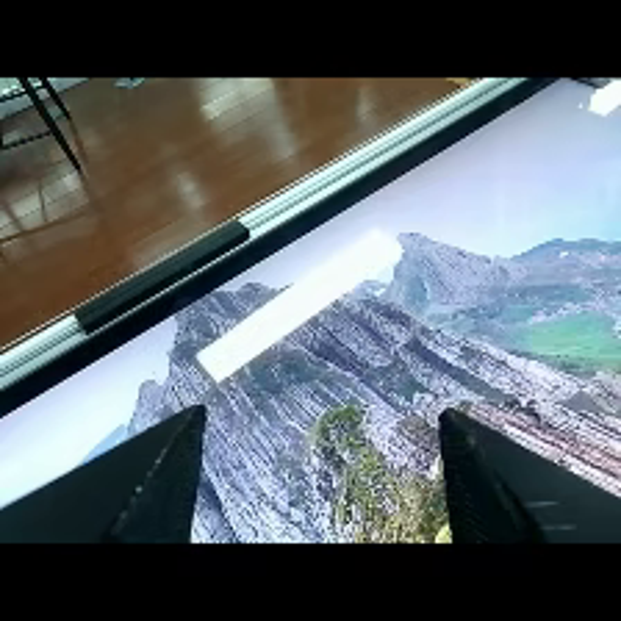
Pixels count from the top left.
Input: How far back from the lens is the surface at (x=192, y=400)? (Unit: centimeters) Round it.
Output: 78 centimeters.
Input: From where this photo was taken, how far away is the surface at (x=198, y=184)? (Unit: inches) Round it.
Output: 96 inches.
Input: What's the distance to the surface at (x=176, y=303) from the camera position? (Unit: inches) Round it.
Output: 36 inches.
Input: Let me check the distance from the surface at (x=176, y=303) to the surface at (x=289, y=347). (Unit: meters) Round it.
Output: 0.20 meters.
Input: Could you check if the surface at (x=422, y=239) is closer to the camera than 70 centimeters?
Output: No.
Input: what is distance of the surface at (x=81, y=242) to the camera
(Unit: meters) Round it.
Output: 2.33 meters.
